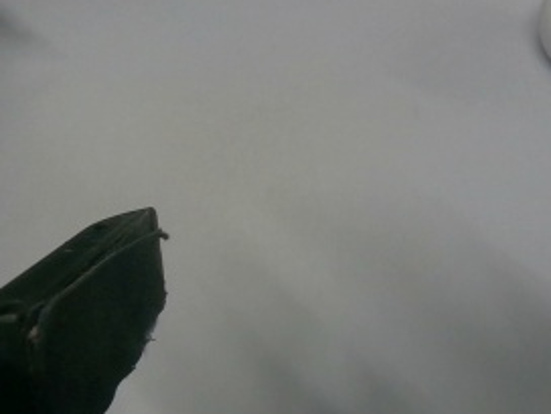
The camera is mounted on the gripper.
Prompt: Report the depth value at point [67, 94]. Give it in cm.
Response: ~27.6cm

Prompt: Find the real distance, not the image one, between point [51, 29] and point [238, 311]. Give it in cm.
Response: ~27.1cm

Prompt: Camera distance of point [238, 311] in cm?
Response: ~16.8cm

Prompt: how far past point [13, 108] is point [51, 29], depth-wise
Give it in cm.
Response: ~5.5cm

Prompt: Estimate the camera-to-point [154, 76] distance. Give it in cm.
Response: ~27.4cm

